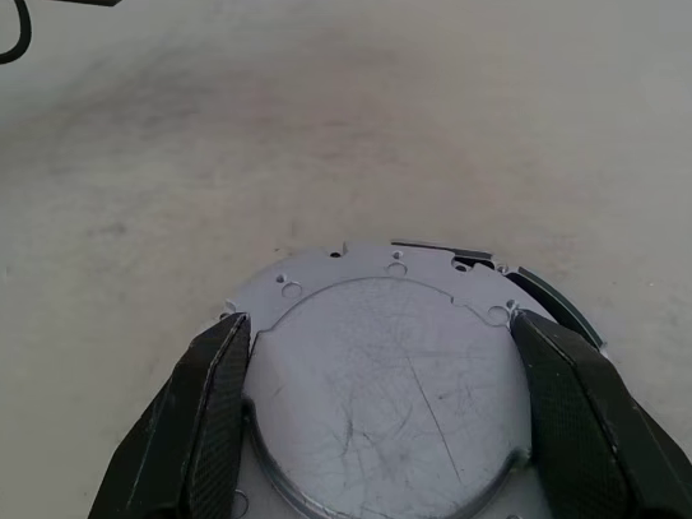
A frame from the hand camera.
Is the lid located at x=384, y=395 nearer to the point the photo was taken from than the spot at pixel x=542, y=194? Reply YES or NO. YES
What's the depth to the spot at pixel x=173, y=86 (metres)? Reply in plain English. The spot at pixel x=173, y=86 sits 0.239 metres from the camera.
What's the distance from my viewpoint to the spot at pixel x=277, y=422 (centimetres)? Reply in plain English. In camera coordinates, the spot at pixel x=277, y=422 has a depth of 9.1 centimetres.
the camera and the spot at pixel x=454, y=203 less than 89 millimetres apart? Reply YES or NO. NO
